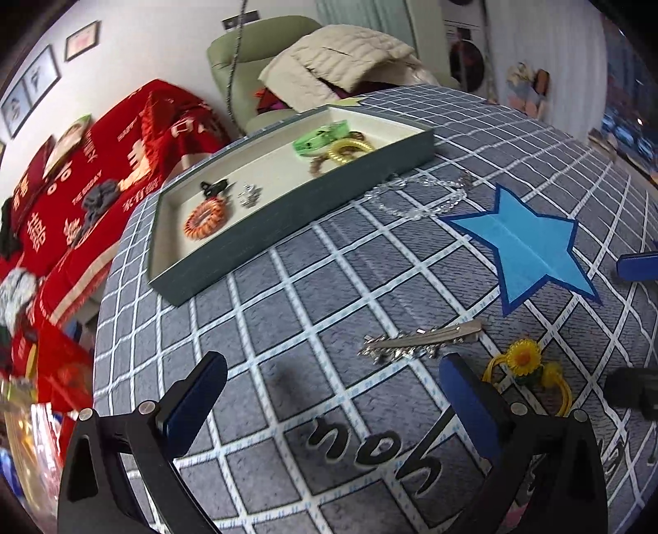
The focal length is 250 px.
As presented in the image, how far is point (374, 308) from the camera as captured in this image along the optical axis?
0.471 ft

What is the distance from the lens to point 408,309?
0.451 feet

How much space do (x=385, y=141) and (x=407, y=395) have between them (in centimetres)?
28.0

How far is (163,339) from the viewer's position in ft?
0.548

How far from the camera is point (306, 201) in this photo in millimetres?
189

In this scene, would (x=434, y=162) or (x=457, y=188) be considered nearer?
(x=457, y=188)

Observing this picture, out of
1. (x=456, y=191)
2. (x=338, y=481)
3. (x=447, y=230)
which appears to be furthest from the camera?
(x=456, y=191)

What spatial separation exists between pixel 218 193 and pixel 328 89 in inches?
22.00

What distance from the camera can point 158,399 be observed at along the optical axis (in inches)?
5.33

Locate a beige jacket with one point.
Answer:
(341, 57)

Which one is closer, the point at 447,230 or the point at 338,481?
the point at 338,481

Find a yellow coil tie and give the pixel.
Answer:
(350, 149)

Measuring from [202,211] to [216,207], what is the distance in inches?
1.25

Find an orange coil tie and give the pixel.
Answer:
(204,220)

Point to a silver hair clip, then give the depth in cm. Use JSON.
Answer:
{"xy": [419, 341], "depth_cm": 12.3}

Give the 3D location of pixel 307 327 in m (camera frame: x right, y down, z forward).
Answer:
(-0.014, 0.027, 0.147)

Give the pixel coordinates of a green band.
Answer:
[321, 137]

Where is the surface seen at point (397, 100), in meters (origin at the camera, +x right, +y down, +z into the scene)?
(0.131, -0.362, 0.400)

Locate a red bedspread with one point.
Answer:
[102, 172]

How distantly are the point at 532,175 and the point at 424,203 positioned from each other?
0.465 feet

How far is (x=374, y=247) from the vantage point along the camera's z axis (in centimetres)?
17.2

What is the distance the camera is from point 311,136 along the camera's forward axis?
0.299 meters

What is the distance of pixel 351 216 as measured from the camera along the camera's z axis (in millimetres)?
198
